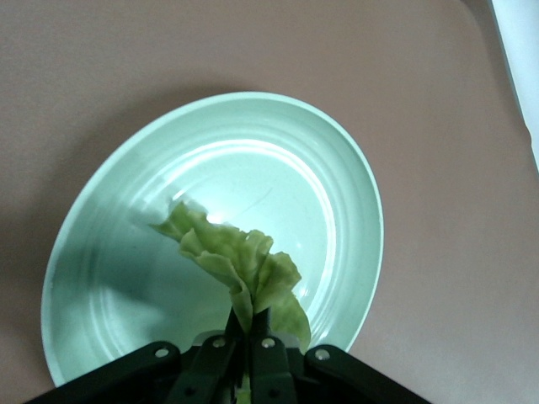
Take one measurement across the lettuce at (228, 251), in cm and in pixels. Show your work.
Actual size ~ 9.2 cm
Opposite edges: (184, 201), (309, 341)
Apparent size = sqrt((309 - 184)**2 + (341 - 201)**2) = 188 px
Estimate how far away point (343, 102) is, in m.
0.219
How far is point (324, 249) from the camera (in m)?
0.225
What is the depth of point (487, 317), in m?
0.414
